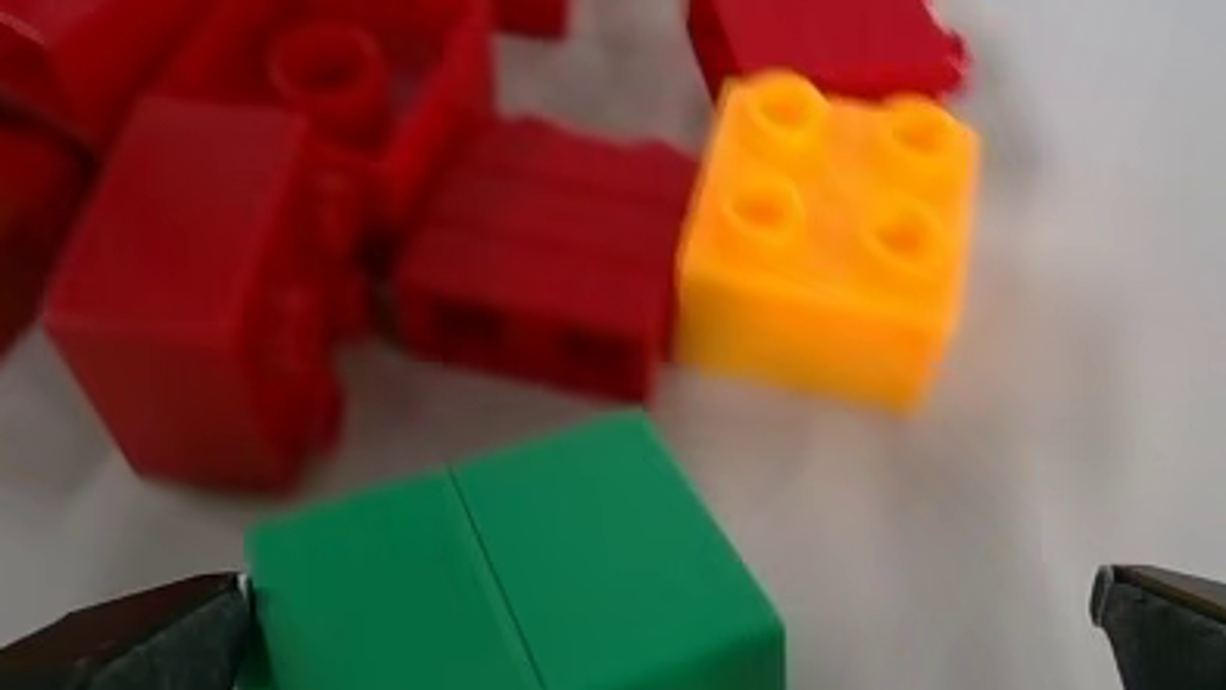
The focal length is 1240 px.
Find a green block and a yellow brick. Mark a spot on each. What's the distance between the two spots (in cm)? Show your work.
Green block: at (510, 688), depth ≈ 9.4 cm
Yellow brick: at (831, 232), depth ≈ 14.4 cm
Difference in the image plane ≈ 5.6 cm
Depth difference = 14.4 - 9.4 = 5.0 cm
Straight-line distance = √(difference in the image plane² + depth difference²) = √(5.6² + 5.0²) = 7.5 cm
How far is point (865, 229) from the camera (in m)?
0.141
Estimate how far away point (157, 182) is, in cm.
12.6
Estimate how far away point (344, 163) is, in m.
0.135
